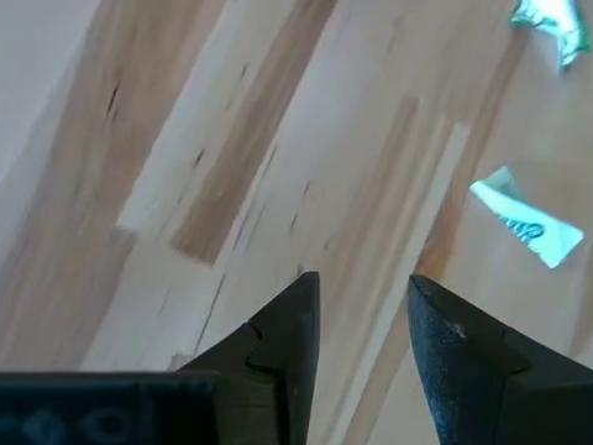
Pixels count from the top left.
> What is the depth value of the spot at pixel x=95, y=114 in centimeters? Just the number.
17.4
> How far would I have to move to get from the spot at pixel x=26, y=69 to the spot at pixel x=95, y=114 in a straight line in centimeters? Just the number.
3.0
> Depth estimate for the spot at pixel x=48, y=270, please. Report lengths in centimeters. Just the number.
17.1
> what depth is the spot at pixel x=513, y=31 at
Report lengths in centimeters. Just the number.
20.1
